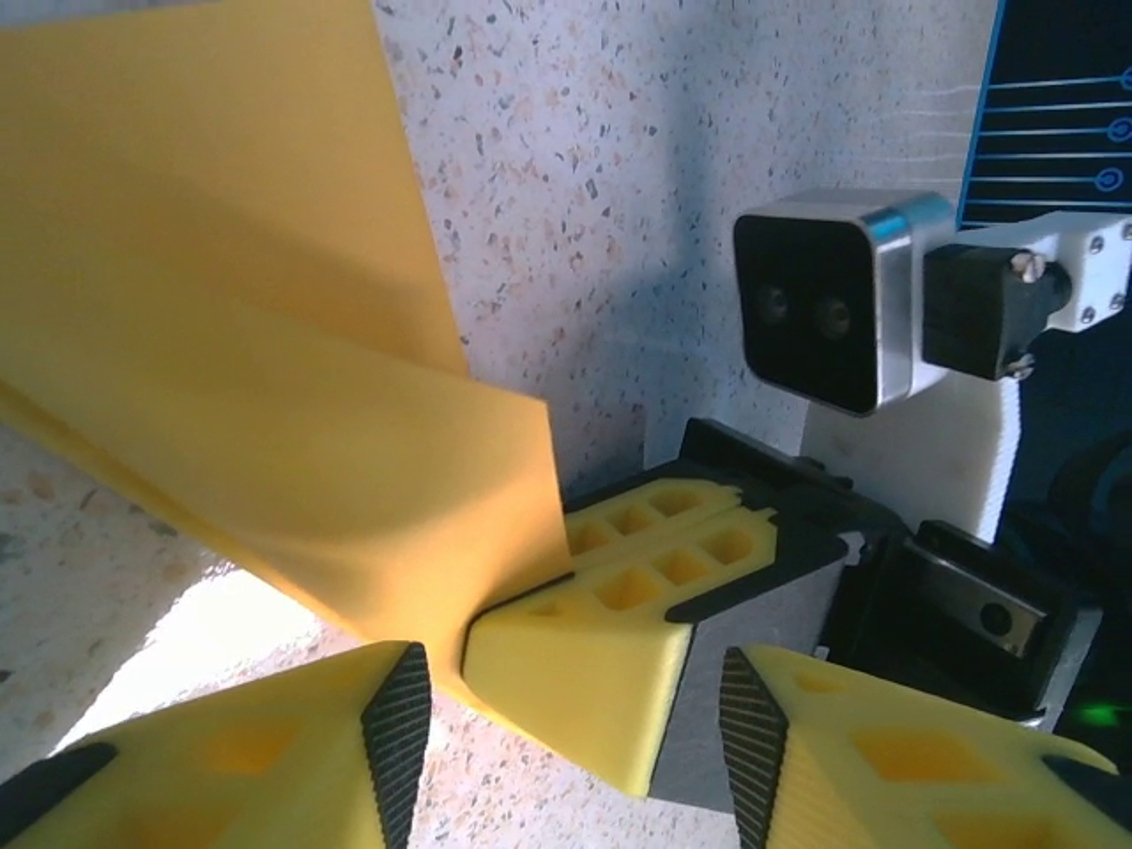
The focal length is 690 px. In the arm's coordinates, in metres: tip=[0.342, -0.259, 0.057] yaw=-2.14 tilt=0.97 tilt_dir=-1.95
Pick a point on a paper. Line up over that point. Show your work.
Paper: pixel (267, 354)
Where the gripper would land: (404, 597)
Gap right in the image ≈ -0.014 m
Gap up in the image ≈ 0.042 m
Image right, in the arm's axes = (cos(yaw), sin(yaw)) = (cos(-2.14), sin(-2.14)) = (-0.539, -0.842)
Image up, in the arm's axes = (-sin(yaw), cos(yaw)) = (0.842, -0.539)
Move = gap right · image right + gap up · image up = -0.014 · (-0.539, -0.842) + 0.042 · (0.842, -0.539) = (0.043, -0.011) m
Target = tip + move = (0.342, -0.259) + (0.043, -0.011) = (0.385, -0.270) m
Distance to move = √(0.043² + (-0.011)²) = 0.044 m
Lined up before the move (within 0.02 m)? 0.044 ≥ 0.02, so no
